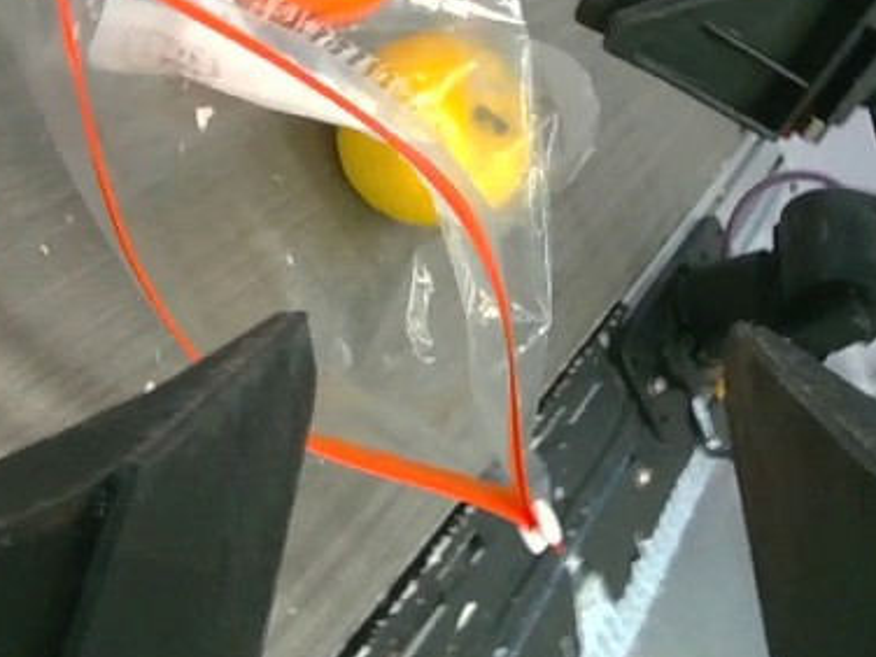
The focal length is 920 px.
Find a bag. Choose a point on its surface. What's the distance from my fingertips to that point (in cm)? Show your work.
Where the fingertips would meet: at (515, 334), depth: about 14.9 cm
Bag: at (292, 38), depth: about 24.3 cm
Ahead = object depth - fingertip depth = 24.3 - 14.9 = 9.4 cm
Right of the fingertips: about -6.1 cm
Down from the fingertips: about -6.8 cm
Distance = sqrt(ahead^2 + right^2 + down^2) = sqrt(9.4^2 + (-6.1)^2 + (-6.8)^2) = 13.1 cm
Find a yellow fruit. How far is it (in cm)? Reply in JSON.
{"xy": [460, 85], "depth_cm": 33.1}
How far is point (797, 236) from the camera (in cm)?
52.7
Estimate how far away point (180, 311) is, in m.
0.312
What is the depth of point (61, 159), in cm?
29.1
